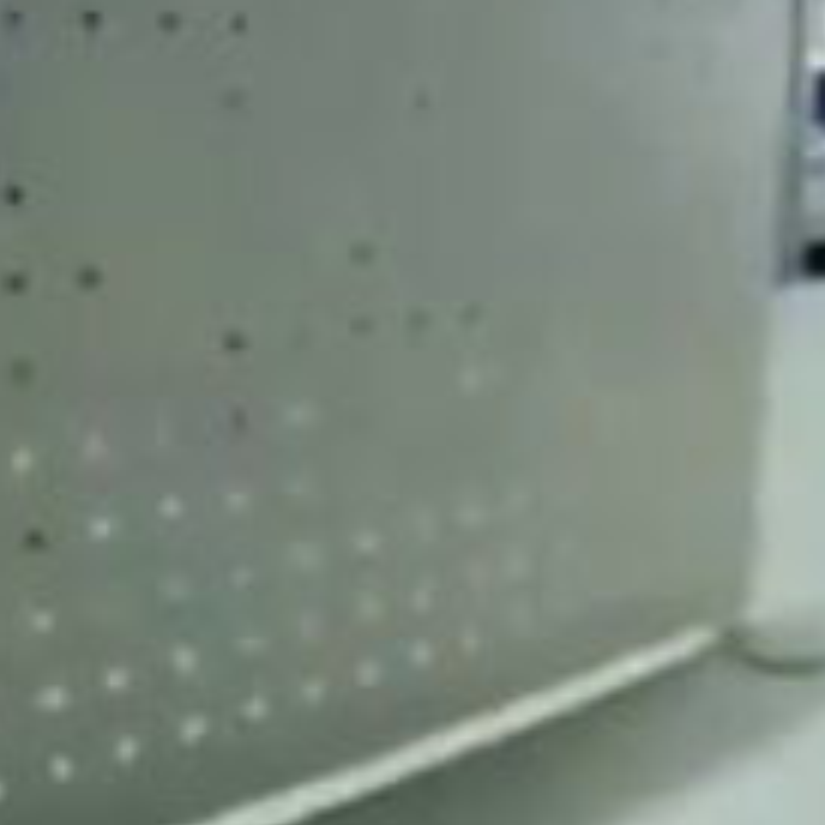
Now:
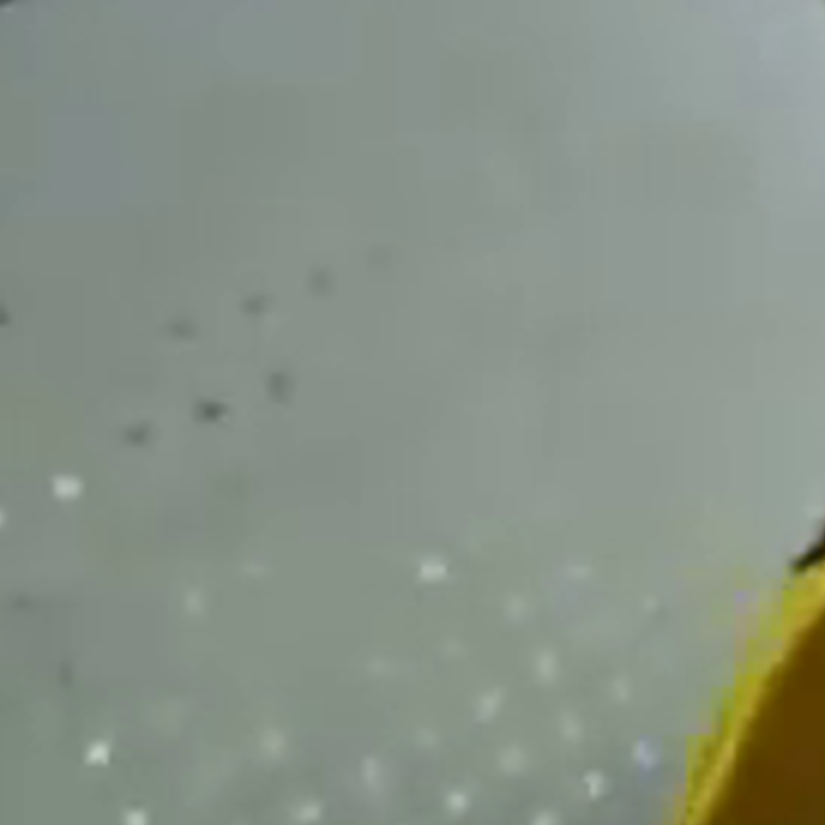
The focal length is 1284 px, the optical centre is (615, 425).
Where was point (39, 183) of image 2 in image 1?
out of view
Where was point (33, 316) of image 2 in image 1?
out of view
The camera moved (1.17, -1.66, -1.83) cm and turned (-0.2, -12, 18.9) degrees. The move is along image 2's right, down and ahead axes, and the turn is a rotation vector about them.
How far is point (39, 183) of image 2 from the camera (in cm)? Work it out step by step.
Match in image 1: out of view, so can't triangulate
Estimated depth ≈ 34.7 cm
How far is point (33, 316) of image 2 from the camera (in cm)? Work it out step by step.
Match in image 1: out of view, so can't triangulate
Estimated depth ≈ 34.5 cm
